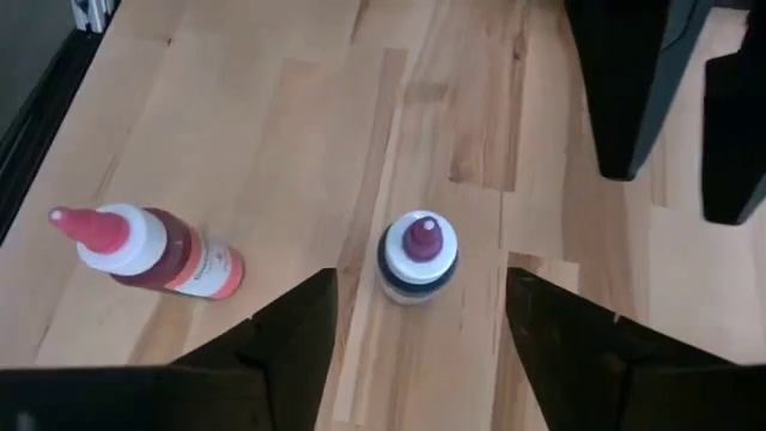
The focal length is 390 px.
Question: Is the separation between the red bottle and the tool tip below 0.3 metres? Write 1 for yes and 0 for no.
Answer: 1

